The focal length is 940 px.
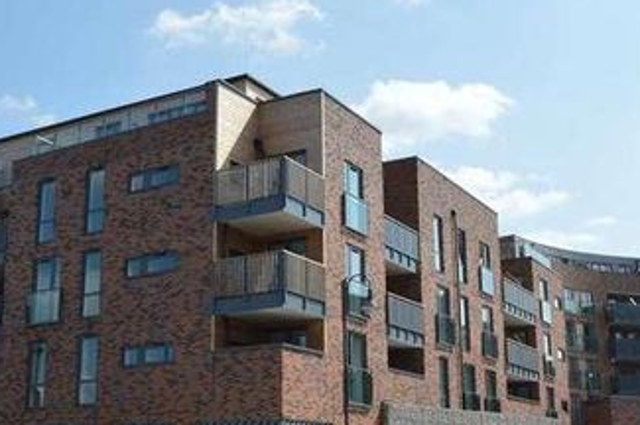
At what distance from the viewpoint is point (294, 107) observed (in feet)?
102

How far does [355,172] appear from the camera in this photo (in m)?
32.2

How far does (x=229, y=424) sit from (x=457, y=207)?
1751cm

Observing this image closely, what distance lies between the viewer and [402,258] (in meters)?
34.4

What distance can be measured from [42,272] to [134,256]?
4.45m

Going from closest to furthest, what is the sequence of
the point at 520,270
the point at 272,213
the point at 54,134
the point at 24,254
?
the point at 272,213, the point at 24,254, the point at 54,134, the point at 520,270

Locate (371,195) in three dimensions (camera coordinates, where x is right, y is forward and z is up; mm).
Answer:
(1771, 32768, 571)

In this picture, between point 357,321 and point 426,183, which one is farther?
point 426,183

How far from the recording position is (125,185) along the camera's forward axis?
30.3m

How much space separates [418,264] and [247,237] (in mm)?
8501

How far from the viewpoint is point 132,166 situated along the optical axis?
30.3 metres

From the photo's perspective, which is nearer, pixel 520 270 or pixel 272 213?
pixel 272 213

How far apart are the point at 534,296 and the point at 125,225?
85.9 feet

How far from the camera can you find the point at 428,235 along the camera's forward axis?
36823 mm

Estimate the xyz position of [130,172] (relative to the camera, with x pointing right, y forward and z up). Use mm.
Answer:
(-6070, 30330, 1291)

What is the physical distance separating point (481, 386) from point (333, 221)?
45.1 feet

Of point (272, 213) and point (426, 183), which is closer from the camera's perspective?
point (272, 213)

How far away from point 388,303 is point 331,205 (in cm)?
478

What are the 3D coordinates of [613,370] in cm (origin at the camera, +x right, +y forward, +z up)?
(2323, 7445, -1255)

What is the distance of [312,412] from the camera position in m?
26.7

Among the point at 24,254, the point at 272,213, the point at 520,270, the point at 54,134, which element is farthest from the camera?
the point at 520,270

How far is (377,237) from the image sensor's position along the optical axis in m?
32.6

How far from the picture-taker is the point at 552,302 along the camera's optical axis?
53936 millimetres
